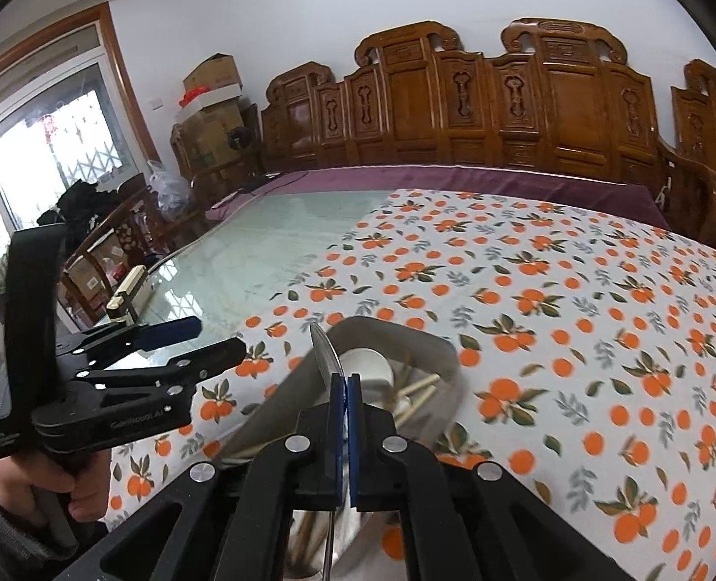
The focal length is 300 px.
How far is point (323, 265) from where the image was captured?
0.476m

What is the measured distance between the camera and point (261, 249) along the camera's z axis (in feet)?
1.977

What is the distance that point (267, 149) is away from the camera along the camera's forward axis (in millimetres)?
1802

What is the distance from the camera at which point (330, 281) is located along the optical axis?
1.432ft

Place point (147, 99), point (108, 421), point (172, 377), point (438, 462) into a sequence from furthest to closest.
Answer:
1. point (147, 99)
2. point (172, 377)
3. point (108, 421)
4. point (438, 462)

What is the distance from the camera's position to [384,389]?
0.808 feet

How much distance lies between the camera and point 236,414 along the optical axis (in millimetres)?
279

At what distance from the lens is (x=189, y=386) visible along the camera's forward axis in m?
0.133

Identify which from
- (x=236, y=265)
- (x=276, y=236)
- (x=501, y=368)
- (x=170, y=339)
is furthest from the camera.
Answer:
(x=276, y=236)

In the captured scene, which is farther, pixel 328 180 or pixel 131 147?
pixel 131 147

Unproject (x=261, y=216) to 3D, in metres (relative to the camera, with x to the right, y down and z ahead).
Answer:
(-0.262, -0.205, 0.784)

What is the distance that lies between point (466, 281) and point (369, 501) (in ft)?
1.094

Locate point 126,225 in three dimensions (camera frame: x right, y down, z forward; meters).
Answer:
(-0.917, -0.281, 0.933)

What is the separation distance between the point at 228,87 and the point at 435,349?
82.51 inches

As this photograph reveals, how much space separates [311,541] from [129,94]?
250.6 cm

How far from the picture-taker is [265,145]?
178.7 cm

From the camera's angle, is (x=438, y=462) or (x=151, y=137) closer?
(x=438, y=462)

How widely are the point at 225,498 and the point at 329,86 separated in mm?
1711

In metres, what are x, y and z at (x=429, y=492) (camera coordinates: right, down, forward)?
(0.017, 0.047, 0.058)

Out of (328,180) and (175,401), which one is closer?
(175,401)

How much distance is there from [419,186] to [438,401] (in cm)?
88.4

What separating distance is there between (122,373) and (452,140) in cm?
130.6

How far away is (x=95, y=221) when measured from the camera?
1.131 metres
